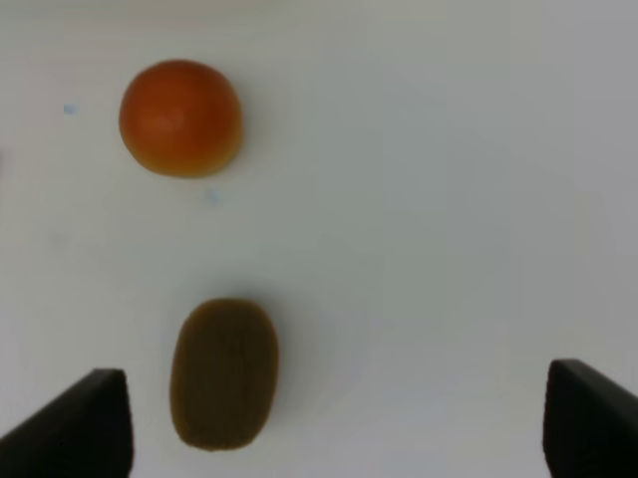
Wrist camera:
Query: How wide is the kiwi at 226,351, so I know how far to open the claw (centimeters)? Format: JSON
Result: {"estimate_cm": 5.1}
